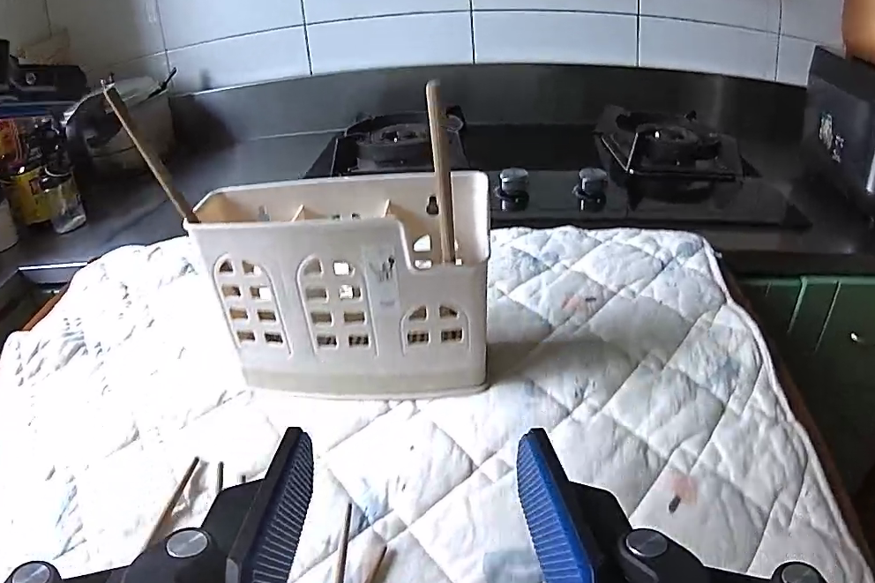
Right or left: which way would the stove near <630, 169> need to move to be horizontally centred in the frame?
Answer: Left
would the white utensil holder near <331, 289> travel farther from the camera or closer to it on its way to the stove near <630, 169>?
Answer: Farther
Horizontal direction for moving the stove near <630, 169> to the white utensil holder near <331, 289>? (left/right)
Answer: Left
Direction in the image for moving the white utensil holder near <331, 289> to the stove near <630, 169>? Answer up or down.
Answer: Up
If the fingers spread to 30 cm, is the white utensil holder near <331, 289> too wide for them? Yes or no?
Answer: No
